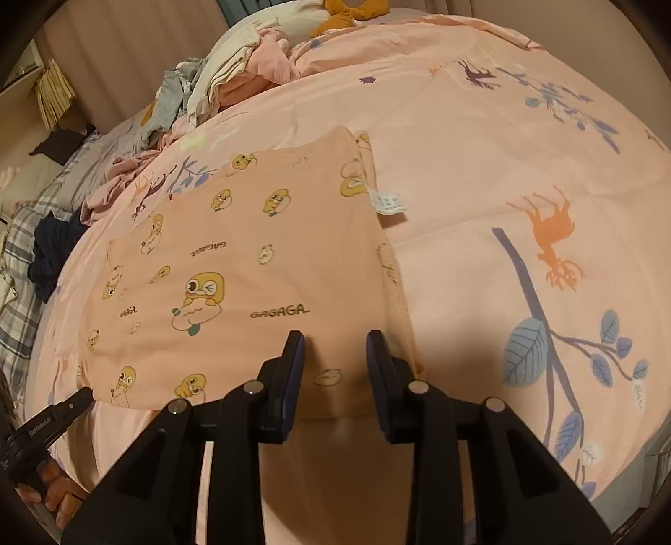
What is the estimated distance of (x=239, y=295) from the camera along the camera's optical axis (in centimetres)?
15.4

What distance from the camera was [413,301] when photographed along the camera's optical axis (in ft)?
0.408

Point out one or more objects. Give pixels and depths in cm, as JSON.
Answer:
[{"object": "white care tag", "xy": [388, 202], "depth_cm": 16.0}]

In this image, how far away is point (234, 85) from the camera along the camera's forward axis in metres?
0.387

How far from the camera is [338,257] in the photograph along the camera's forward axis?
0.141 m

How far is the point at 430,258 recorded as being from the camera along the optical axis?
0.135 meters

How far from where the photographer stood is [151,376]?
14.0 centimetres

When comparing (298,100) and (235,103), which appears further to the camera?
(235,103)

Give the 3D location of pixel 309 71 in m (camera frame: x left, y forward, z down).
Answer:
(0.057, 0.415, -0.423)

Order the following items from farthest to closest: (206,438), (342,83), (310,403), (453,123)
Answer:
(342,83)
(453,123)
(310,403)
(206,438)

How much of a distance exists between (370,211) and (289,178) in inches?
3.37

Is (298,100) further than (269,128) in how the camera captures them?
Yes

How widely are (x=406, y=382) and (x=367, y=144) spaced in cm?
20.0

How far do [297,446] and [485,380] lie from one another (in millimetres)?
92

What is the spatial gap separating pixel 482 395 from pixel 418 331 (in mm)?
44

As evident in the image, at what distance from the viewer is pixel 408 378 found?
0.084 m

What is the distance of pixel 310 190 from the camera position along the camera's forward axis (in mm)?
172

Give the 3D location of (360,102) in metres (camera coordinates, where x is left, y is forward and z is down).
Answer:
(-0.030, 0.279, -0.221)
